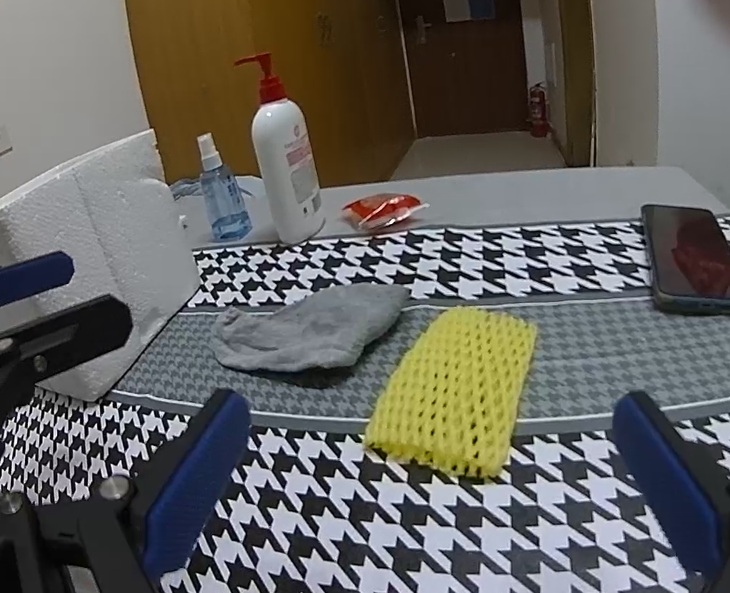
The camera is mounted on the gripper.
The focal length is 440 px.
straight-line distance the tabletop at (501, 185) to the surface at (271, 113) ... 10.8 in
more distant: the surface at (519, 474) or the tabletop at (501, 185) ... the tabletop at (501, 185)
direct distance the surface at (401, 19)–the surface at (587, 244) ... 147.0 in
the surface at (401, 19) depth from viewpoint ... 127.7 in
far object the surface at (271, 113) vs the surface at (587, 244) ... the surface at (271, 113)
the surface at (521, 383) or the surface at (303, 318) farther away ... the surface at (303, 318)
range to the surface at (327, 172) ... 76.2 in
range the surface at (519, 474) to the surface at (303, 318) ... 7.0 in
